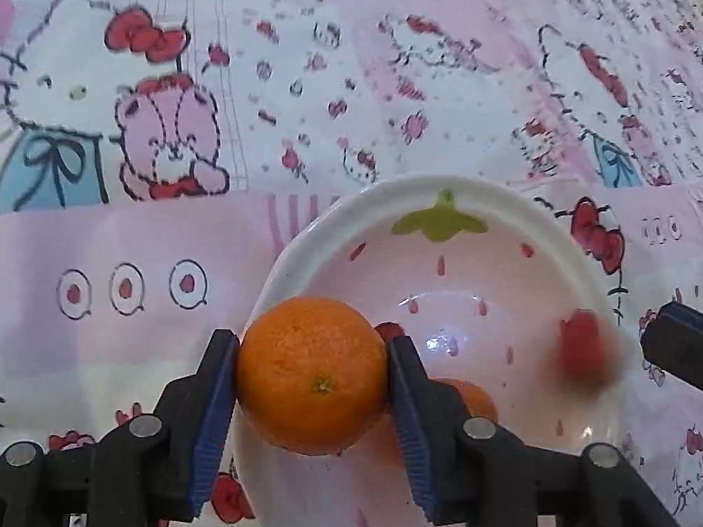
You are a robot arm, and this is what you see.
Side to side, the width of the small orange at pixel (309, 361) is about 3.8 centimeters.
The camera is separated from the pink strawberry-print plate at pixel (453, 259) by 19.9 centimeters.
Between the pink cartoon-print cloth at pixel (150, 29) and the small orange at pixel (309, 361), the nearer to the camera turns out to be the small orange.
